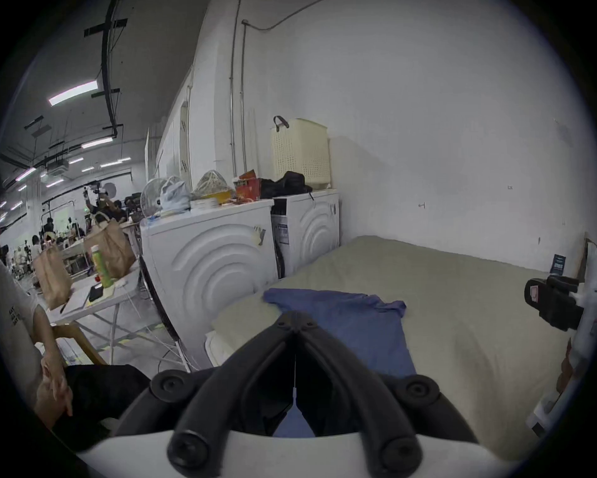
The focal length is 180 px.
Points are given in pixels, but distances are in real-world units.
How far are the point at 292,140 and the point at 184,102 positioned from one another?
6.829 ft

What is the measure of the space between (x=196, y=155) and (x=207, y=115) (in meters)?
0.485

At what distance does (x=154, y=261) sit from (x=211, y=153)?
1.295 meters

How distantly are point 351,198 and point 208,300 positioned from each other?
46.90 inches

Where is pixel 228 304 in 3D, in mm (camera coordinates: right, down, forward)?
(-297, 274, 684)

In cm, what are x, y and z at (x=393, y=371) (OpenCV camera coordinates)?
(22.1, 30.9, 30.2)

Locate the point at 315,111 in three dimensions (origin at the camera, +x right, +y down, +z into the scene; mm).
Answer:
(148, -1101, 1292)

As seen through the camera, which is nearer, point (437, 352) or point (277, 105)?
point (437, 352)

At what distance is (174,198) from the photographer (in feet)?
2.446

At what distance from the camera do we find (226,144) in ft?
4.545

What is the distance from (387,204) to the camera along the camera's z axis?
45.54 inches

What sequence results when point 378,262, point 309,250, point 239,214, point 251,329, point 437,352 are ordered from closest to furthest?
point 437,352 → point 251,329 → point 239,214 → point 378,262 → point 309,250

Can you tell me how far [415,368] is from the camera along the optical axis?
291 millimetres

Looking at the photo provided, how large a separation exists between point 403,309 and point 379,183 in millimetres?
952

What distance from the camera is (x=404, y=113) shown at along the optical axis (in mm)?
866

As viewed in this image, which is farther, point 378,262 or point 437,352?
point 378,262

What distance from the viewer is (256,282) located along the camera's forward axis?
792 millimetres

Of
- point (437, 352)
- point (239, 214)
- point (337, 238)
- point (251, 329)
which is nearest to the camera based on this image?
point (437, 352)

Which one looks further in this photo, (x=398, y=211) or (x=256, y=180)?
(x=398, y=211)

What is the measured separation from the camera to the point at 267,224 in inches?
31.42

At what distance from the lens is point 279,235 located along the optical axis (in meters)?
0.943

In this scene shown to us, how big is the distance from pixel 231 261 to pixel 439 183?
1.259 meters

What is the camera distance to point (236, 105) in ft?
4.414
